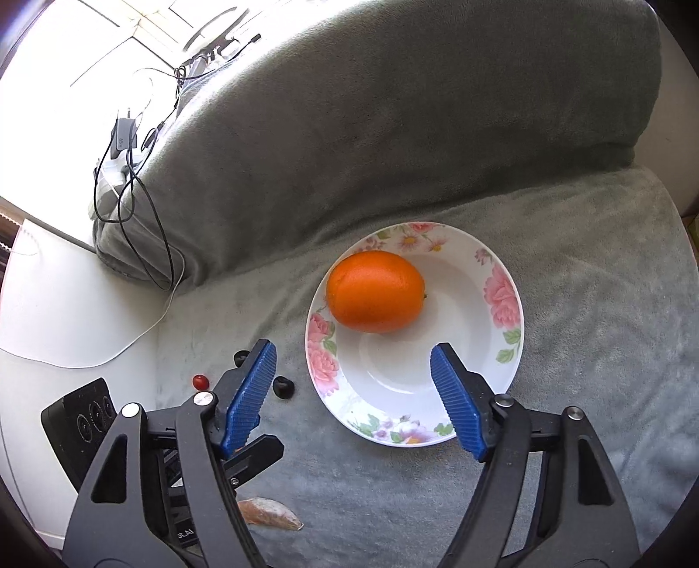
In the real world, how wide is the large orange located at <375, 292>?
2.9 inches.
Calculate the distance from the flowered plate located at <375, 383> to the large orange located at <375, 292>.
3.3 inches.
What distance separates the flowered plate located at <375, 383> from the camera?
8.5 inches.
